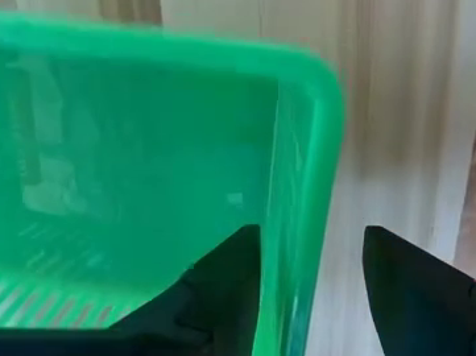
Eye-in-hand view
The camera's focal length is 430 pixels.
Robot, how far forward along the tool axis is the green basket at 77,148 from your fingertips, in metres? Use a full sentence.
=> Along the gripper's pointing direction, the green basket at 77,148 lies ahead of the fingertips by 0.033 m.
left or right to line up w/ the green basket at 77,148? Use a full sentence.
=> Relative to the end effector, the green basket at 77,148 falls on the left.
